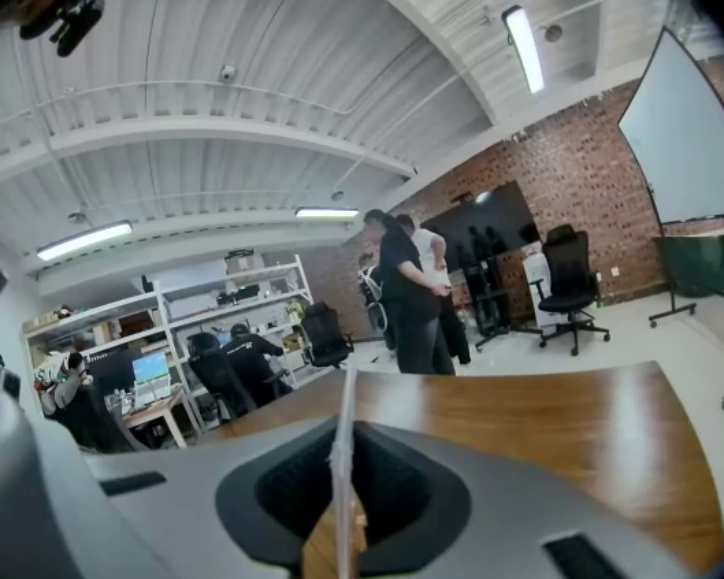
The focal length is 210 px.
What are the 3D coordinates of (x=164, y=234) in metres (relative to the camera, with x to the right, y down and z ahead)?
(-2.729, -0.841, 2.170)

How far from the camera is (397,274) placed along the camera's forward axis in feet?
4.00

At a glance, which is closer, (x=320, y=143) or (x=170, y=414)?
(x=170, y=414)

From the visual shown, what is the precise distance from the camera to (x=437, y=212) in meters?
3.27

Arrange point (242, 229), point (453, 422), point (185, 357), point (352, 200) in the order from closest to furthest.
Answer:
1. point (453, 422)
2. point (185, 357)
3. point (242, 229)
4. point (352, 200)

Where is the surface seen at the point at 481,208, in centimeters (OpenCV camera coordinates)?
(136.8, -94.5, 216.9)

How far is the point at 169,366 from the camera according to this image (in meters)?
1.69

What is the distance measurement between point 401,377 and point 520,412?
371mm

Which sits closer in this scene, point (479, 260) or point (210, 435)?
point (210, 435)

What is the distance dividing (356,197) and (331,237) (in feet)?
3.25

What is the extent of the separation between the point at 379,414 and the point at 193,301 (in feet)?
14.67

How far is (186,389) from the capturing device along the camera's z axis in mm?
1725

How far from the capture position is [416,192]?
3469 mm

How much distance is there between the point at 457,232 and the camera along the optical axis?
2375mm

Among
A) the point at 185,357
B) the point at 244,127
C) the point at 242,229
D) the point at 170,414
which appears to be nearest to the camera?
the point at 170,414

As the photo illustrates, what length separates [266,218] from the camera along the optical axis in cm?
313.0

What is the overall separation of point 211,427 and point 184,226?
8.763ft

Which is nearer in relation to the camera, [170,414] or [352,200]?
[170,414]

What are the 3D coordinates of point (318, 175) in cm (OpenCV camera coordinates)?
(-63.3, -171.0, 288.0)

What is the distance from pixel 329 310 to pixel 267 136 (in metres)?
2.15

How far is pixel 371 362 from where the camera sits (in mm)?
3154

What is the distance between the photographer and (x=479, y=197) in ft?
7.07

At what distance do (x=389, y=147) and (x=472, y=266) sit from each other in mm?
2062
